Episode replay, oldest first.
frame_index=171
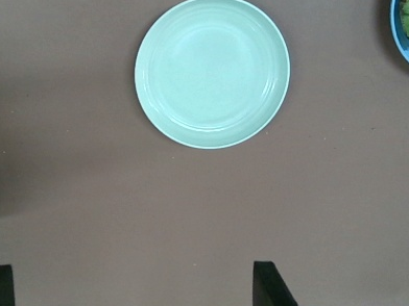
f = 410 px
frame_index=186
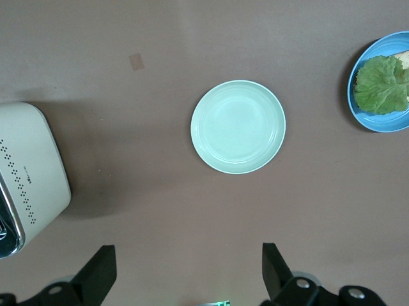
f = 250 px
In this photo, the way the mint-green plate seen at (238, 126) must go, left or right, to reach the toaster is left.
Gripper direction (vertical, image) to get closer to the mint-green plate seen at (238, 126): up.
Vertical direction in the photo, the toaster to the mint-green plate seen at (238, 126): up.
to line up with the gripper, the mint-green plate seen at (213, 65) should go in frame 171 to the left.
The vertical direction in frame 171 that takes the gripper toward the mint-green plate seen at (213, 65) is up.
